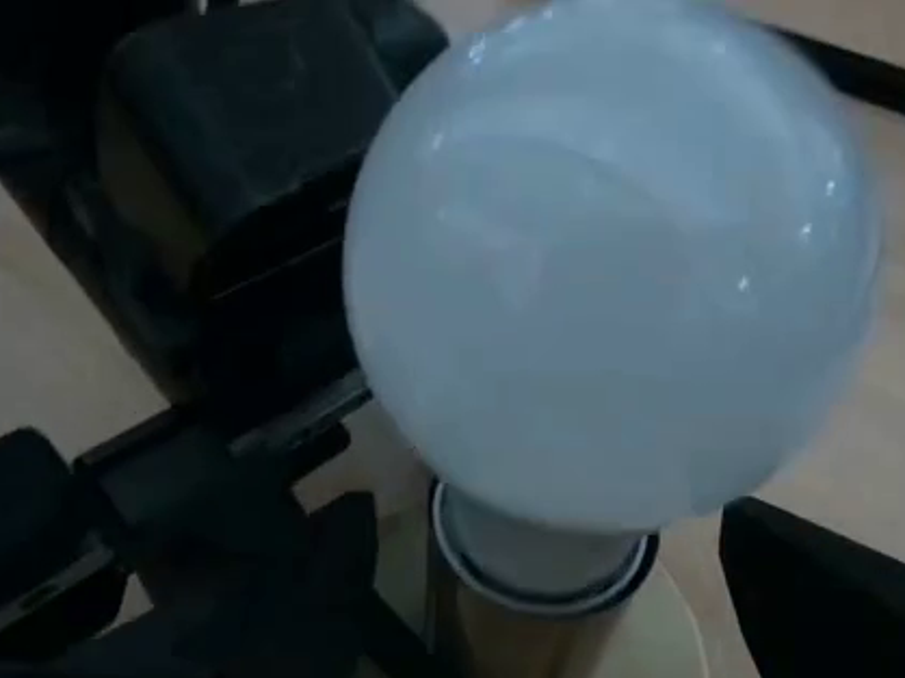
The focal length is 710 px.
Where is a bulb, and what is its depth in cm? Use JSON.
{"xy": [602, 280], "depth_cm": 6.9}
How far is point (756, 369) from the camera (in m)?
0.07
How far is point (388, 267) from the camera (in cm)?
7.4
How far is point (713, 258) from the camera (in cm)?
6.9
